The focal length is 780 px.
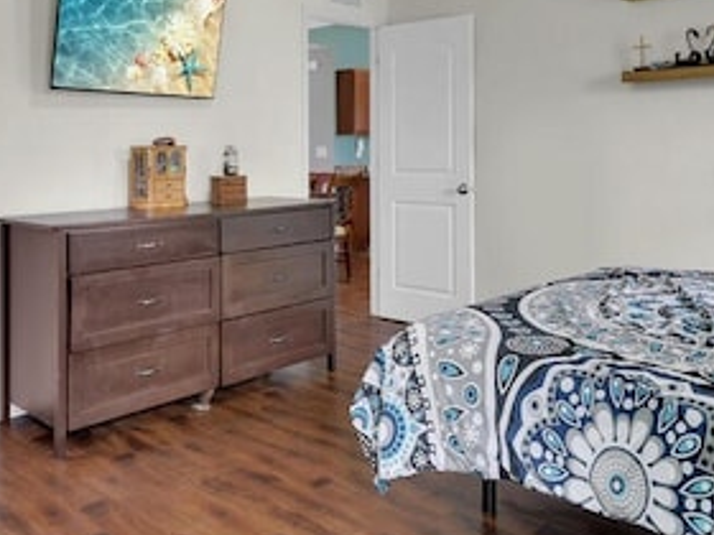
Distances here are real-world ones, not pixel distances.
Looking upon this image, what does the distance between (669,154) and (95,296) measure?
9.89 feet

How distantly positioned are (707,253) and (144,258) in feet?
9.31

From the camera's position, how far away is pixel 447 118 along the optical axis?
5004 mm

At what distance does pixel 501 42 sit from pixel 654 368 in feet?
10.1

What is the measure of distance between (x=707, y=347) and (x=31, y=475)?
7.64ft

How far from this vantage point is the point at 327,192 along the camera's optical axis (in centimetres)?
715

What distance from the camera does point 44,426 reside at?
337 centimetres

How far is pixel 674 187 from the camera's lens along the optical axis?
4.24m

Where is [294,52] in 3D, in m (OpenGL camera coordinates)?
(-0.39, 1.34, -4.64)

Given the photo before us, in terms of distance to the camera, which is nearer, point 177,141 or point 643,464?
point 643,464

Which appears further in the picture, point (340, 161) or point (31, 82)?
point (340, 161)

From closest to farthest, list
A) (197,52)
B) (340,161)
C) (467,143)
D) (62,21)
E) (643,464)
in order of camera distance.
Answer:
(643,464), (62,21), (197,52), (467,143), (340,161)

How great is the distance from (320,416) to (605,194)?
2.07m

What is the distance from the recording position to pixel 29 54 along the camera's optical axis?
335cm

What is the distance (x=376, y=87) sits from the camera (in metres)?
5.30

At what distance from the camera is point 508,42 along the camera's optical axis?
4696 millimetres

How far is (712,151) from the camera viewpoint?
13.4 feet

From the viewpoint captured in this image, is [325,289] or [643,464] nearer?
[643,464]

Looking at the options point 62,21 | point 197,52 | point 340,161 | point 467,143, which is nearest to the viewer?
point 62,21

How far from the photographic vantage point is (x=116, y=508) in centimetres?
270

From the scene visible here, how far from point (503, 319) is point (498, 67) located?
267cm

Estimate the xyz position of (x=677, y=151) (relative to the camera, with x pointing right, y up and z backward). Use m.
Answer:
(1.67, 0.64, -4.20)

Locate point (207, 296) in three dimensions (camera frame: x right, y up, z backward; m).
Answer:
(-0.69, -0.12, -3.58)
